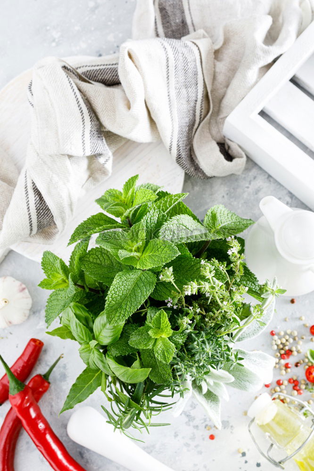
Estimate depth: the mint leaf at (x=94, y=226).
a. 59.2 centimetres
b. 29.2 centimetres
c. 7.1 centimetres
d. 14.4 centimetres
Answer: a
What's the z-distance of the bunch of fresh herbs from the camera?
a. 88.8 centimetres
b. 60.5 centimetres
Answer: b
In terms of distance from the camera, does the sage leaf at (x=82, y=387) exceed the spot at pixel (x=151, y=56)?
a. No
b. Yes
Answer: a
